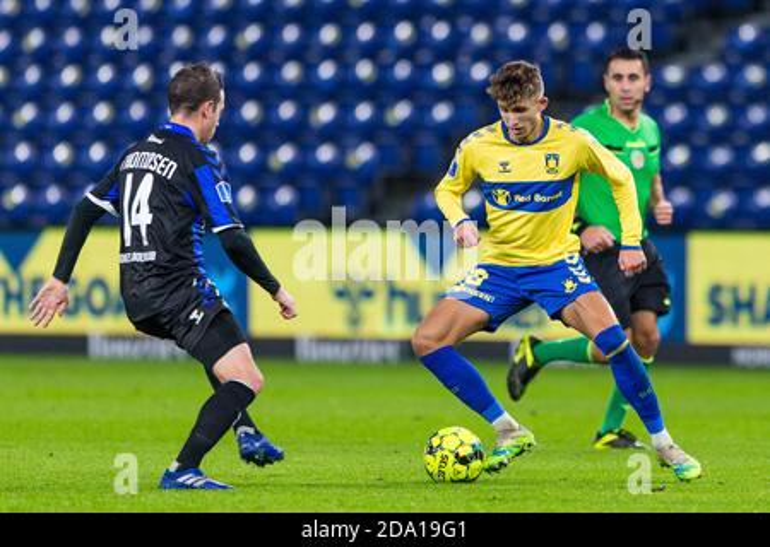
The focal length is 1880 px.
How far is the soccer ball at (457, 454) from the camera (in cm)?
907.0
